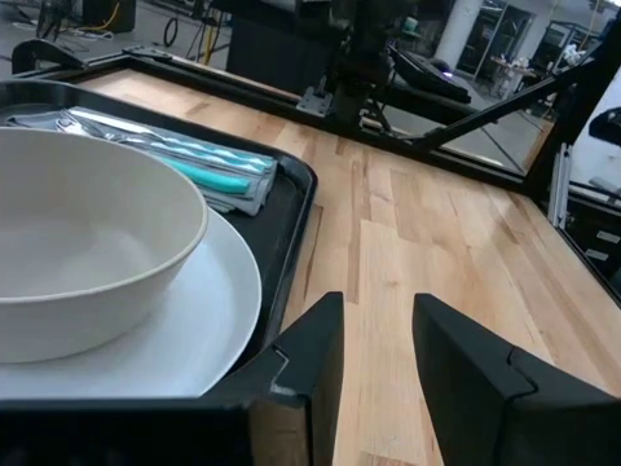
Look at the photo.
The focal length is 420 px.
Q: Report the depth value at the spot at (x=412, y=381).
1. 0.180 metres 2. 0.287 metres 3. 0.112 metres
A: 2
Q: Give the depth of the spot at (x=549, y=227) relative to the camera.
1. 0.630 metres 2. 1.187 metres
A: 1
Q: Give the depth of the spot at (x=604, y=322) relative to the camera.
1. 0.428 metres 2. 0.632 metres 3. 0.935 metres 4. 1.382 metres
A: 1
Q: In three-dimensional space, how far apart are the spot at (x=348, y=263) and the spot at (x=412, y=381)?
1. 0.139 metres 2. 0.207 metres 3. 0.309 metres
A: 1
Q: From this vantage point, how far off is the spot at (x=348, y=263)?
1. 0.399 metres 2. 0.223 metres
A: 1
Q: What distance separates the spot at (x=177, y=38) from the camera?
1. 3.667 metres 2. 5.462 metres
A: 1
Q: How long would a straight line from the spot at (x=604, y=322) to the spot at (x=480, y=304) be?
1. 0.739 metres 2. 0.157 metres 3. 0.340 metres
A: 2
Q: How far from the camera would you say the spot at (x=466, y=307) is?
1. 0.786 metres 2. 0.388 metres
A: 2
